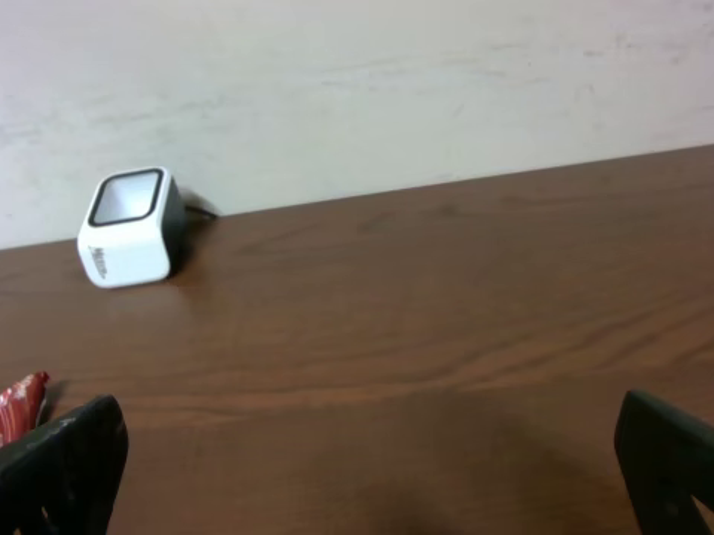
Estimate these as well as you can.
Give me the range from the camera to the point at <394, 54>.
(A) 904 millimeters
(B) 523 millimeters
B
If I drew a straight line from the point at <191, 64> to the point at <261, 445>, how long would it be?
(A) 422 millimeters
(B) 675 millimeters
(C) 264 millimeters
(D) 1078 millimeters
A
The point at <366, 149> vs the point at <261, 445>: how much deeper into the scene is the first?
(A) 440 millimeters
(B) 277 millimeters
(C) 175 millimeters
B
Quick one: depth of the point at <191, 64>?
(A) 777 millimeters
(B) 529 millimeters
B
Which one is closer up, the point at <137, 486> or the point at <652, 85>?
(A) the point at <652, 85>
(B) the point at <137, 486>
B
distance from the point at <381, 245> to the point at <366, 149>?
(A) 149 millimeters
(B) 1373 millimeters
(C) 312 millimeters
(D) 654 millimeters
A
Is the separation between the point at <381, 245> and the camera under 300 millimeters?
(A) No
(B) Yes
A
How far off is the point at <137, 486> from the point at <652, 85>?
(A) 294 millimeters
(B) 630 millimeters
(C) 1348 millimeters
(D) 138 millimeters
B
